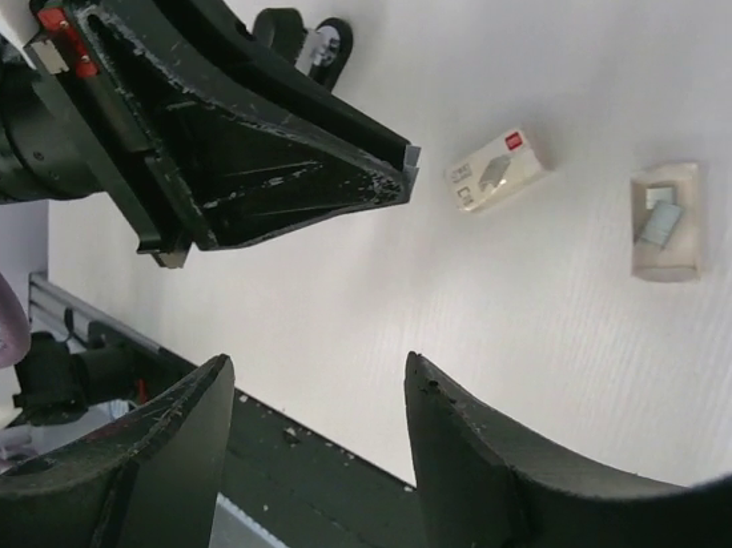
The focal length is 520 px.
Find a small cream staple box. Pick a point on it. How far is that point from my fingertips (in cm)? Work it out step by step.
Where the fingertips would meet: pixel (318, 365), depth ≈ 14.9 cm
Small cream staple box: pixel (493, 173), depth ≈ 30.3 cm
Forward = object depth - fingertip depth = 30.3 - 14.9 = 15.4 cm
Right of the fingertips ≈ 9.8 cm
Down from the fingertips ≈ -9.1 cm
Straight-line distance = sqrt(forward^2 + right^2 + down^2) = sqrt(15.4^2 + 9.8^2 + (-9.1)^2) = 20.4 cm
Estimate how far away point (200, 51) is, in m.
0.181
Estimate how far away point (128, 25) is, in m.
0.144
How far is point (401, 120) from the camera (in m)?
0.358
